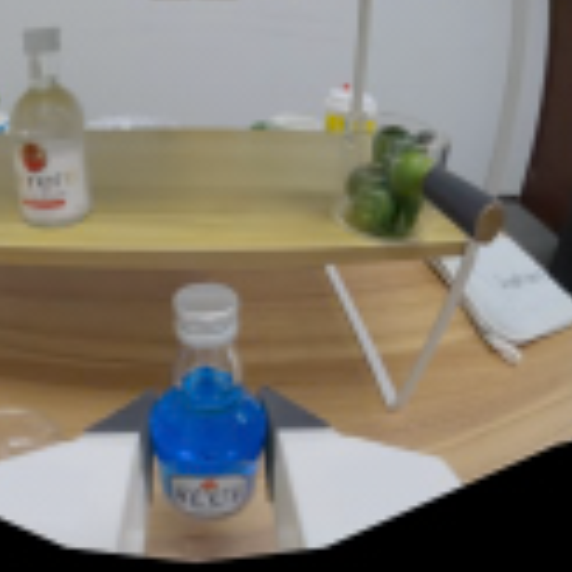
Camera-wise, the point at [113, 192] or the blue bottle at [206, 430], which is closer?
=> The blue bottle at [206, 430] is the nearer one.
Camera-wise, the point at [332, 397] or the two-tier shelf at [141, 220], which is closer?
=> The two-tier shelf at [141, 220] is the nearer one.
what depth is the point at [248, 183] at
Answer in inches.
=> It's 9.8 inches away.
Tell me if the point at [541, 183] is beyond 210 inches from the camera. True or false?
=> False.
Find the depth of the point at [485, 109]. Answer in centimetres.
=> The point at [485, 109] sits about 219.8 centimetres away.
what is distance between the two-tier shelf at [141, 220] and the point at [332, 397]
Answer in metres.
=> About 0.212 metres, straight-line.
